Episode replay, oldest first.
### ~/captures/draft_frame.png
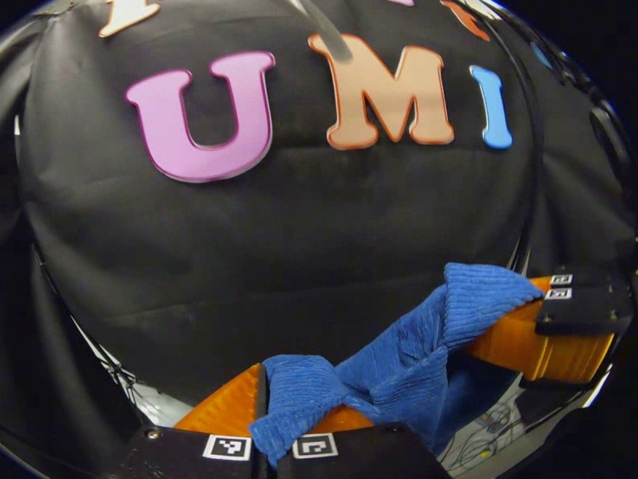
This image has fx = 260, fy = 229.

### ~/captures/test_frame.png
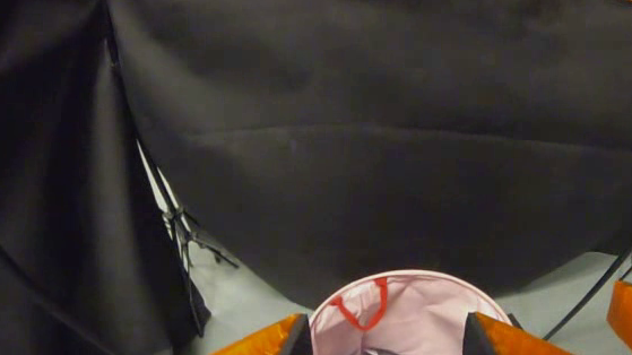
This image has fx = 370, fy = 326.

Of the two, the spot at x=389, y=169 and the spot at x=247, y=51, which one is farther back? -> It's the spot at x=389, y=169.
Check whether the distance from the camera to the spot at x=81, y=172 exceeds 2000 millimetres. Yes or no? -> No.
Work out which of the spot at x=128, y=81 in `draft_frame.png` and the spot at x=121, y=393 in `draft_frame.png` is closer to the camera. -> The spot at x=128, y=81 in `draft_frame.png` is closer to the camera.
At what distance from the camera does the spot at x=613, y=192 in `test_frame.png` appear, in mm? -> 606 millimetres.
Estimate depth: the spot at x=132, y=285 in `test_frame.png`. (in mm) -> That's 753 millimetres.
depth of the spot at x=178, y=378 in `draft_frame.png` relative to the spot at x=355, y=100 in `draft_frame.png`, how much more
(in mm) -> That's about 124 millimetres.
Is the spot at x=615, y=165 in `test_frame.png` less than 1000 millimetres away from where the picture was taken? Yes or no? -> Yes.
